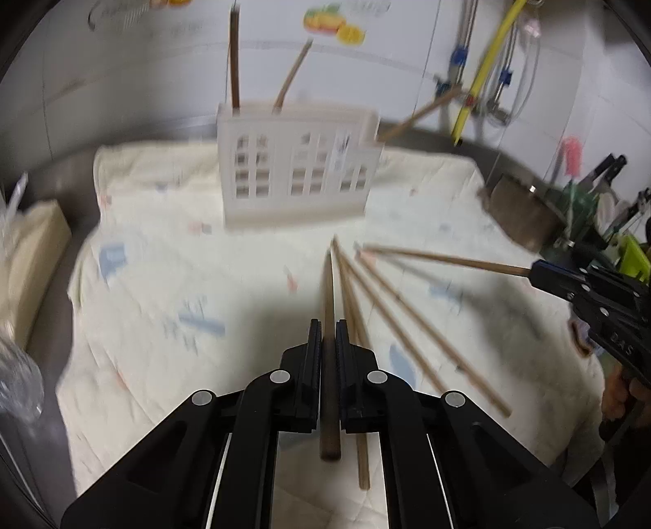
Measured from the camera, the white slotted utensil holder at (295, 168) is twenty-six centimetres away.
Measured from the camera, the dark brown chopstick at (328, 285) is twenty-five centimetres away.
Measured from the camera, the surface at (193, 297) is twenty-one centimetres away.
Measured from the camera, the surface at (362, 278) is twenty-six centimetres away.
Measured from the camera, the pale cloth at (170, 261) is twenty-four centimetres away.
